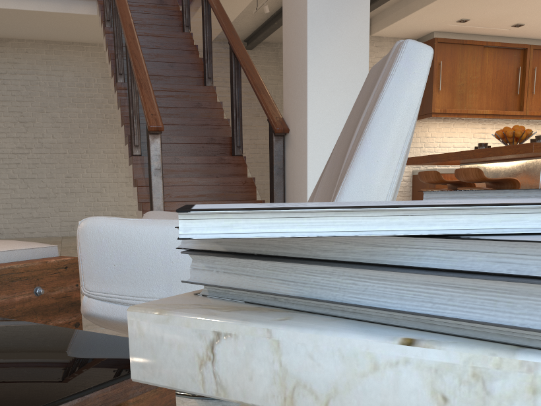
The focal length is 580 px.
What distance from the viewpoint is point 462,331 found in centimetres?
31

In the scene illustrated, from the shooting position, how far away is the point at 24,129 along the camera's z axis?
877cm

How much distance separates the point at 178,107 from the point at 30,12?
314 centimetres

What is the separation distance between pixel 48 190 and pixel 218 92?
13.9 feet

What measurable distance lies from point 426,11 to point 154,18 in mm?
3395

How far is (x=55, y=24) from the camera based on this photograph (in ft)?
26.6

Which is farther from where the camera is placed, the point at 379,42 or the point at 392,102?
the point at 379,42

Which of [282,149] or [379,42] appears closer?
[282,149]

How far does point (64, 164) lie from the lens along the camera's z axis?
353 inches

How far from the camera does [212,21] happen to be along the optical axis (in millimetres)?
6005

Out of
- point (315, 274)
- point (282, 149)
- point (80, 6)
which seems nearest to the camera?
point (315, 274)

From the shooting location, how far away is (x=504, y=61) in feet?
30.3

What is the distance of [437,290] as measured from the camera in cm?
31

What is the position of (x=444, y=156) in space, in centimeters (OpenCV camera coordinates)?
(155, -39, 534)

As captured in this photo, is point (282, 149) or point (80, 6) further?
point (80, 6)

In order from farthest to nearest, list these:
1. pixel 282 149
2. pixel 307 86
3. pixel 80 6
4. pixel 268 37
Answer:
1. pixel 268 37
2. pixel 80 6
3. pixel 282 149
4. pixel 307 86

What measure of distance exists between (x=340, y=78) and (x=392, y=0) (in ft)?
15.2

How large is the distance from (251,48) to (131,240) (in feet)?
29.0

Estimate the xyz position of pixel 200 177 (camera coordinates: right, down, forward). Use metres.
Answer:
(-0.58, -0.20, 4.83)

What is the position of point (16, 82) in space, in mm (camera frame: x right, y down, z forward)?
(-3716, -1729, 8752)

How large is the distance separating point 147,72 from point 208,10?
6.27ft

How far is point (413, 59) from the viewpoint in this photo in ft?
5.43

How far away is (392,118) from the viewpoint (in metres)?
1.62
